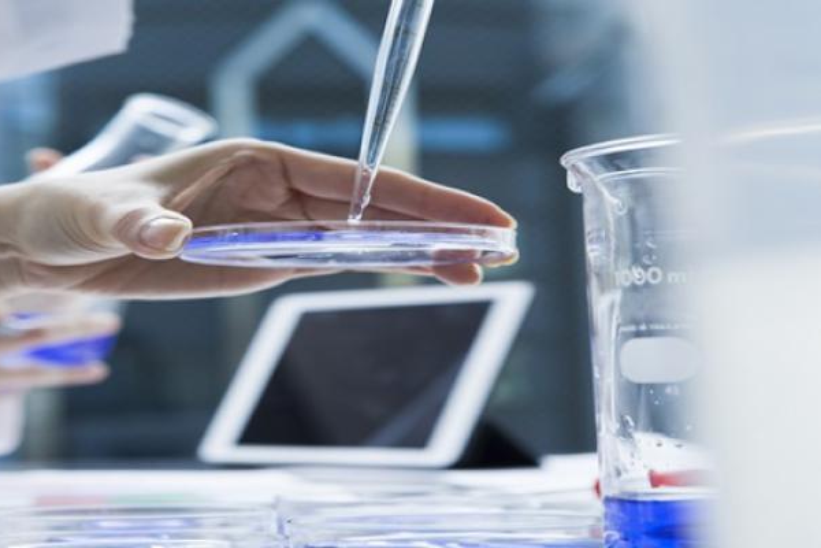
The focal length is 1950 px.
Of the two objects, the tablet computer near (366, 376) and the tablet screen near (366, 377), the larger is the tablet computer.
